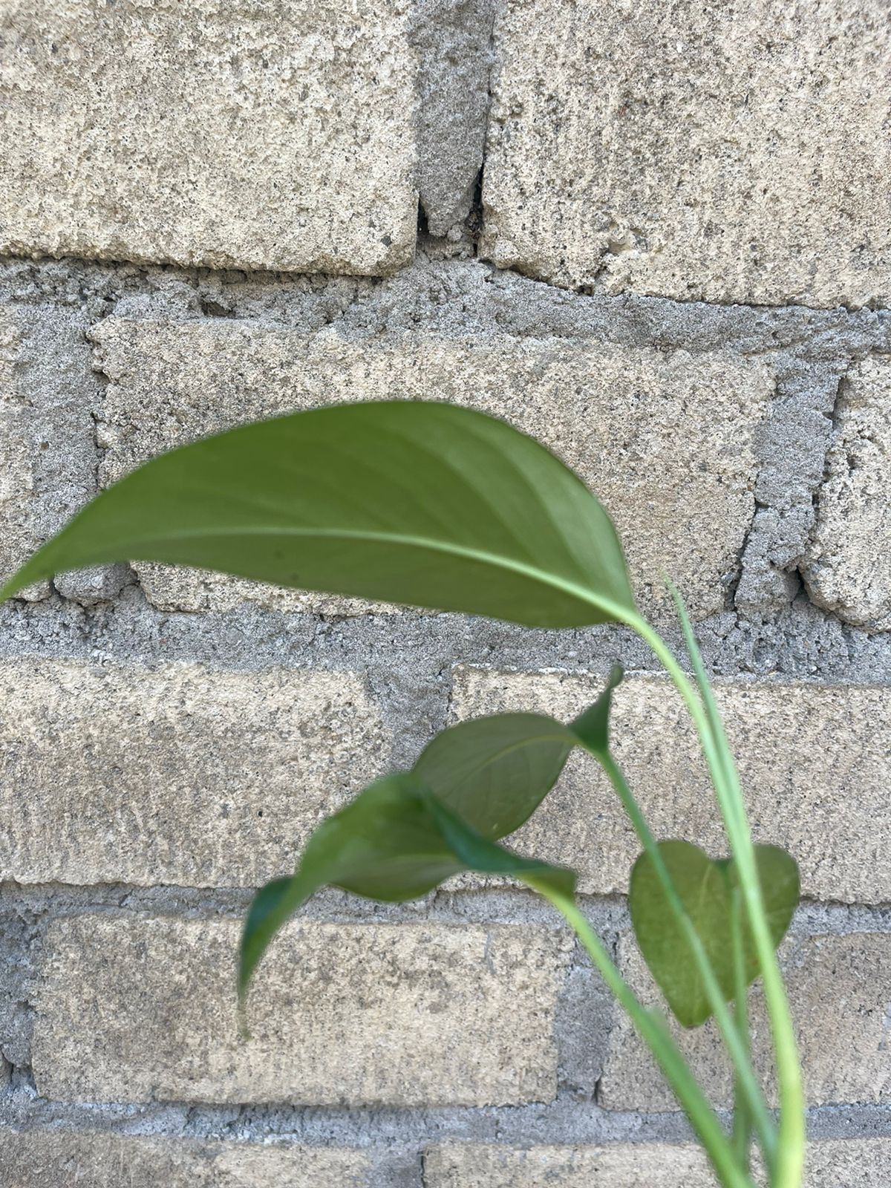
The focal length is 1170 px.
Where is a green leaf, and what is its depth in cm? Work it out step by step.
Location: (384, 858)
Opposite edges: (253, 901), (569, 872)
Size in pixels = sqrt((569 - 253)^2 + (901 - 872)^2) = 317 px
Real size ≈ 6.3 cm
Distance = focal length * real size / size in pixels = 1170 * 6.3 / 317 = 23.3 cm
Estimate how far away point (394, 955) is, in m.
0.461
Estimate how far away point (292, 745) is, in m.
0.440
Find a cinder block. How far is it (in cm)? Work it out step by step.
Location: (532, 385)
Opposite edges: (108, 376), (754, 461)
Size in pixels = sqrt((754 - 108)^2 + (461 - 376)^2) = 652 px
Real size ≈ 23.5 cm
Distance = focal length * real size / size in pixels = 1170 * 23.5 / 652 = 42.2 cm
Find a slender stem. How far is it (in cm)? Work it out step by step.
Location: (701, 961)
Opposite edges: (605, 751), (772, 1154)
Size in pixels = sqrt((772 - 605)^2 + (1154 - 751)^2) = 436 px
Real size ≈ 8.6 cm
Distance = focal length * real size / size in pixels = 1170 * 8.6 / 436 = 23.1 cm
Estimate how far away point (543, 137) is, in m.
0.397
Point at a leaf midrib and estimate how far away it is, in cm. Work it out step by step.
Location: (395, 540)
Opposite edges: (38, 554), (632, 615)
Size in pixels = sqrt((632 - 38)^2 + (615 - 554)^2) = 597 px
Real size ≈ 12.1 cm
Distance = focal length * real size / size in pixels = 1170 * 12.1 / 597 = 23.7 cm
